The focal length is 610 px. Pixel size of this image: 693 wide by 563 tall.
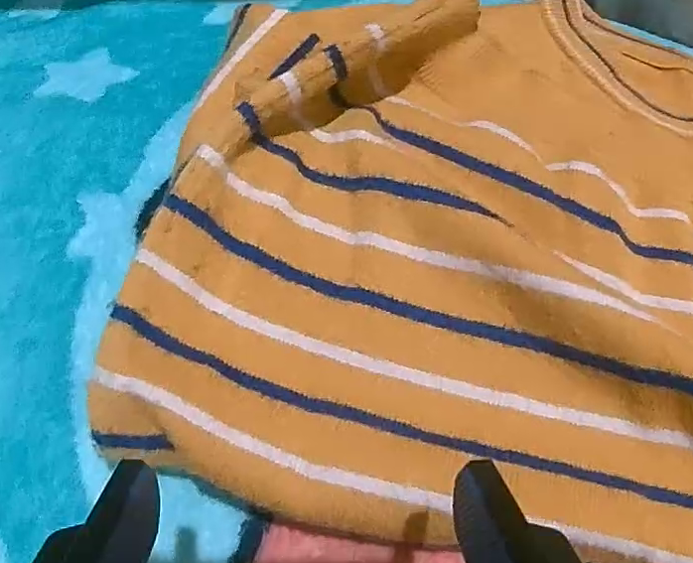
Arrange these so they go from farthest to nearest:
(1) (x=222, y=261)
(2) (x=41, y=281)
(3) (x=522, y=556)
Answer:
(2) (x=41, y=281), (1) (x=222, y=261), (3) (x=522, y=556)

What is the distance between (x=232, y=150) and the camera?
20.6 centimetres

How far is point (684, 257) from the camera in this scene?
20.6 cm

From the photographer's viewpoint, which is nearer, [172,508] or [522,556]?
[522,556]

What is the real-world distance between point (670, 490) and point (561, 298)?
0.070 m

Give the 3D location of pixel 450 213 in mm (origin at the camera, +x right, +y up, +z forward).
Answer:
(35, 23, 203)

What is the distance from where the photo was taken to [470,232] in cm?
19.8

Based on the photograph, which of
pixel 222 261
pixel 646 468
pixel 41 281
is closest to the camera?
pixel 646 468

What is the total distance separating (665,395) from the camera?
0.168m

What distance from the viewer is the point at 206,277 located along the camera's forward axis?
0.193m

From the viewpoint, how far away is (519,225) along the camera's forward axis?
0.206 meters

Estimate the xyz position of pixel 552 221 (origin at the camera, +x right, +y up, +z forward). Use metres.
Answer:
(0.073, 0.021, 0.208)

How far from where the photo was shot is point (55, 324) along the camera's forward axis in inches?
8.62

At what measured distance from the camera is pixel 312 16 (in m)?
0.271

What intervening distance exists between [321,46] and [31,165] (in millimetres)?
148

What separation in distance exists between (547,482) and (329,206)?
0.118m

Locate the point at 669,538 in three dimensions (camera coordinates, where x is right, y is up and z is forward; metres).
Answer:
(0.100, -0.076, 0.155)

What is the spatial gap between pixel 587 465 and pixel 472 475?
0.081 metres

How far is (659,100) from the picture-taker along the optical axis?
281 mm

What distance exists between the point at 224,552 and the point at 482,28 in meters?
0.265

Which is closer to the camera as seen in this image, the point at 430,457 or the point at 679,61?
the point at 430,457

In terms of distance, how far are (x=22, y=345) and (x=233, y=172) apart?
10.8cm

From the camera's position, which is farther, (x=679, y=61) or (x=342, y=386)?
(x=679, y=61)
